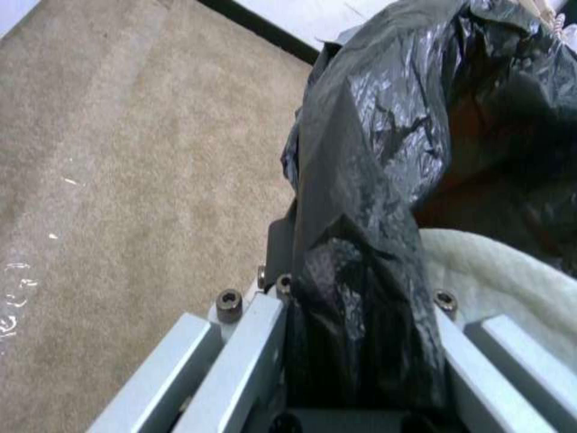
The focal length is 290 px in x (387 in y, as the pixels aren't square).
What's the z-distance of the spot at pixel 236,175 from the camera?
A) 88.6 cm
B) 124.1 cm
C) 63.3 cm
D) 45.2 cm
C)
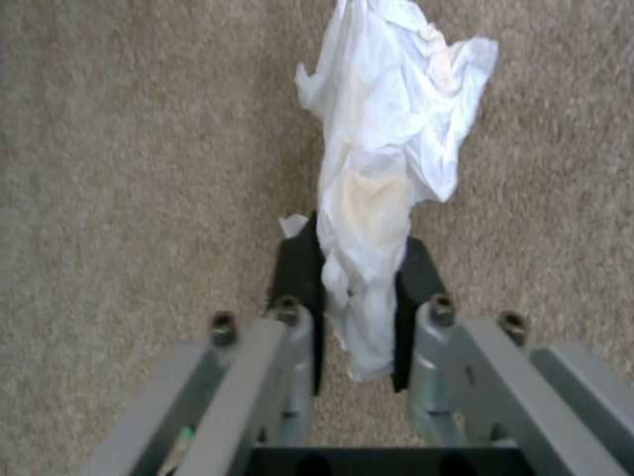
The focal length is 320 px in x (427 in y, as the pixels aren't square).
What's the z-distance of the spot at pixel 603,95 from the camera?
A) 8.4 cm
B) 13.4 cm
B)
